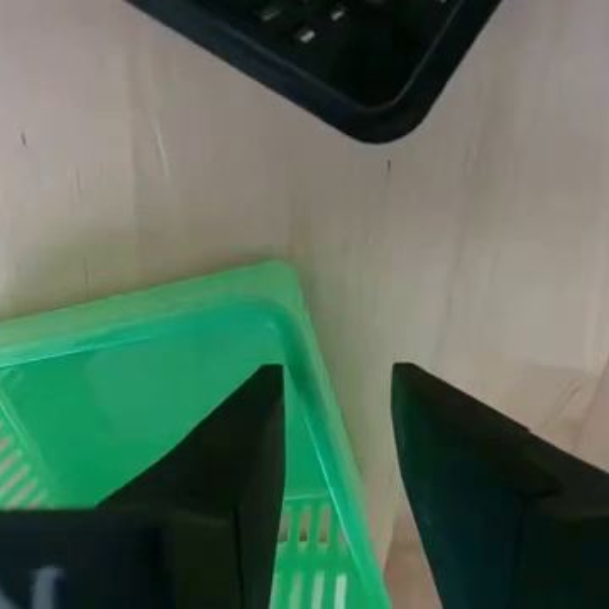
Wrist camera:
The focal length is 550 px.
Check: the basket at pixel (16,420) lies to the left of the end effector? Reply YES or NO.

YES

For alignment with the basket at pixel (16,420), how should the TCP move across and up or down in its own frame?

left: 0.107 m / down: 0.054 m

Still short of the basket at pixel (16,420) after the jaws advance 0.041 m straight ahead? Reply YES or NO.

YES

